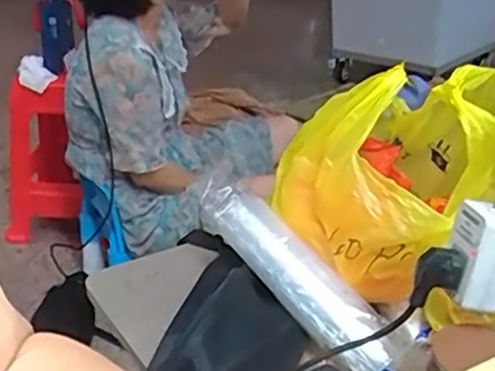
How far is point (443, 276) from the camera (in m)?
0.586
